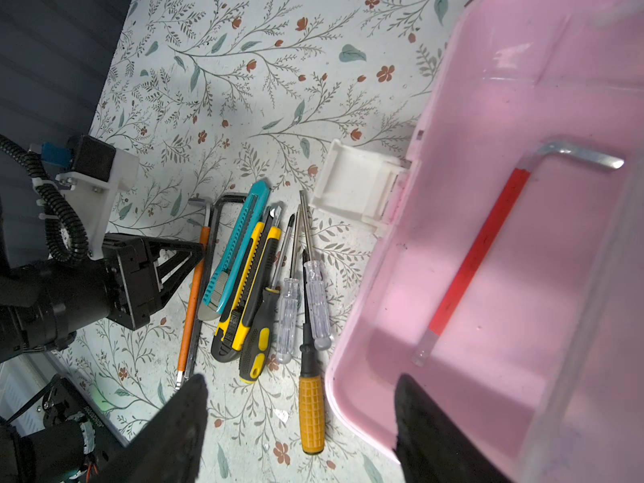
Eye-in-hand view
* **distance the point at (489, 192) to the point at (399, 273) (metres):** 0.089
* **the point at (202, 351) or the point at (489, 192) farther away:** point at (202, 351)
* **camera range gap the point at (241, 285) over the point at (470, 402) (metres):** 0.072
* **the point at (202, 351) to the point at (241, 285) dist (metres):** 0.095
* **more remote of the point at (399, 273) and the point at (102, 130):** point at (102, 130)
